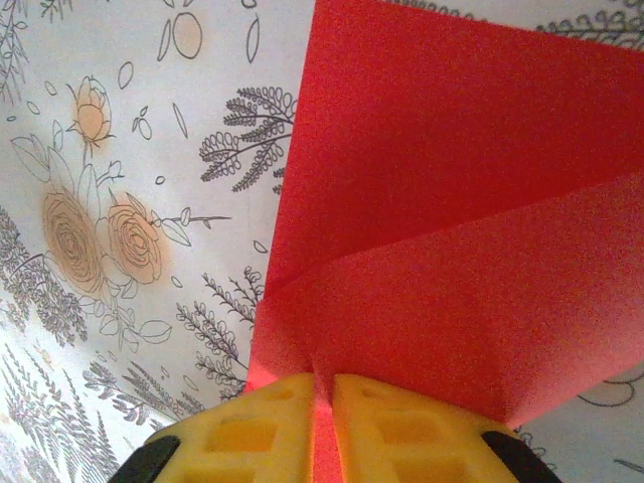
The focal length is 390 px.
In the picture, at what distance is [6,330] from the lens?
0.220 m

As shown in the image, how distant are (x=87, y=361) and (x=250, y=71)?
0.506ft

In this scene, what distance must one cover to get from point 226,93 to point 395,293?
55 millimetres

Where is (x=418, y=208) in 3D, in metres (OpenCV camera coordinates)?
(0.015, -0.005, 0.065)

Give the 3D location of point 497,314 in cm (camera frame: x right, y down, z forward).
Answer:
(2.8, 1.2, 6.3)

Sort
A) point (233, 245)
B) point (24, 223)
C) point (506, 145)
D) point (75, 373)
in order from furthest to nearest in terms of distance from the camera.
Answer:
point (75, 373) → point (24, 223) → point (233, 245) → point (506, 145)

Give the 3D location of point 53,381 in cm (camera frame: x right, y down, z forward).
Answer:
(-14.2, 7.3, 20.3)

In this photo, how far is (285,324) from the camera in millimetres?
88

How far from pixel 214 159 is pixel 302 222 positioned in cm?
2.9

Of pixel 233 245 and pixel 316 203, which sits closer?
pixel 316 203

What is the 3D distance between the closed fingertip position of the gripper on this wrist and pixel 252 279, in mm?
33

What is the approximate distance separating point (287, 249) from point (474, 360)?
0.042m

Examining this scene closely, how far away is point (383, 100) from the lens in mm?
63

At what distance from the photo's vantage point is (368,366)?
8.0 centimetres

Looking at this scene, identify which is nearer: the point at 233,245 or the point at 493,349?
the point at 493,349

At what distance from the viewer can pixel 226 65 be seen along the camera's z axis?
81 mm

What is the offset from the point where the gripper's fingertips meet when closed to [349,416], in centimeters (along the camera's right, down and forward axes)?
(0.3, -0.4, -2.3)

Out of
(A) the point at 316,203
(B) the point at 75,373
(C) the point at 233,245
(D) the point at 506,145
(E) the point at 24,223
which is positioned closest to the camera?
(D) the point at 506,145

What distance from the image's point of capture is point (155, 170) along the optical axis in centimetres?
10.5

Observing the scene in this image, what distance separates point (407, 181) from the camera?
0.065m

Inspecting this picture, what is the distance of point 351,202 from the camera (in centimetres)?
7.1

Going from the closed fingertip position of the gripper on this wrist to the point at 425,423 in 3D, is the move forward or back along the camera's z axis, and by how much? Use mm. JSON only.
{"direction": "back", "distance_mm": 23}

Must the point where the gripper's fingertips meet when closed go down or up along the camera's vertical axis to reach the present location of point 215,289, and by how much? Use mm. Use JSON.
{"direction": "up", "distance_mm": 23}

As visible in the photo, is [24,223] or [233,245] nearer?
[233,245]

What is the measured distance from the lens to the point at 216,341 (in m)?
0.113

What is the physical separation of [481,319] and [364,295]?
21 mm

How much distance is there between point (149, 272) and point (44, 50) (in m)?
0.072
